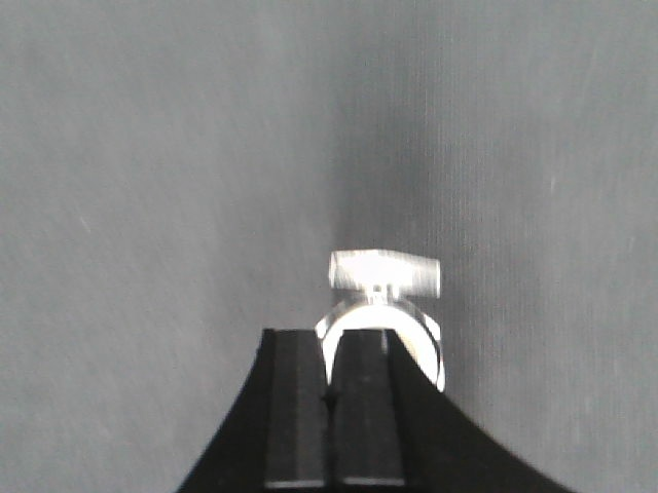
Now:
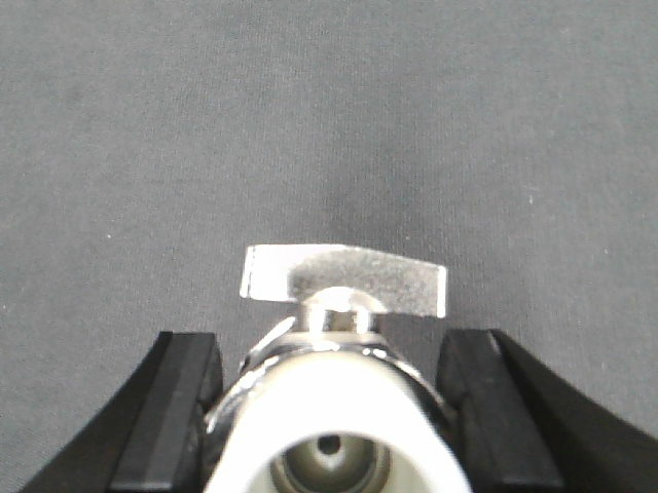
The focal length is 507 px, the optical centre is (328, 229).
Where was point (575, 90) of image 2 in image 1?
[608, 52]
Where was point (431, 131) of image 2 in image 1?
[443, 102]
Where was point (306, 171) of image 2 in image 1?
[303, 148]
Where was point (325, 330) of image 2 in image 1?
moved
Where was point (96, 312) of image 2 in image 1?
[82, 310]
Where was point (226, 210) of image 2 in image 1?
[216, 194]
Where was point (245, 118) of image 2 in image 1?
[230, 83]
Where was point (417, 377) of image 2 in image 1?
on the gripper
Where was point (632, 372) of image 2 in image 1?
[647, 373]
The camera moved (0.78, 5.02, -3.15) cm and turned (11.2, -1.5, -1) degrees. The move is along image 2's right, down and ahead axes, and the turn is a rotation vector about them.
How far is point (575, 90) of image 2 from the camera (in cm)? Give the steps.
Same point in image 1: (608, 52)
Lens distortion: small
Corrected for the turn = (608, 52) rotated by (-11.2, 1.5, 1) degrees = (614, 160)
Shift in y = 160 - 90 = 70 px
Pixels from centre = 160 - 229 = -69 px
Depth = (focal length · move down - pixels from centre · move ahead) / shift = (507 · 5.02 - (-69) · (-3.15)) / 70 = (2545.14 - 217.35) / 70 = 2327.79 / 70 = 33.3 cm
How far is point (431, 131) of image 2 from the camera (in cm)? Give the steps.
Same point in image 1: (443, 102)
Lens distortion: small
Corrected for the turn = (443, 102) rotated by (-11.2, 1.5, 1) degrees = (455, 205)
Shift in y = 205 - 131 = 74 px
Pixels from centre = 205 - 229 = -24 px
Depth = (focal length · move down - pixels from centre · move ahead) / shift = (507 · 5.02 - (-24) · (-3.15)) / 74 = (2545.14 - 75.6) / 74 = 2469.54 / 74 = 33.4 cm
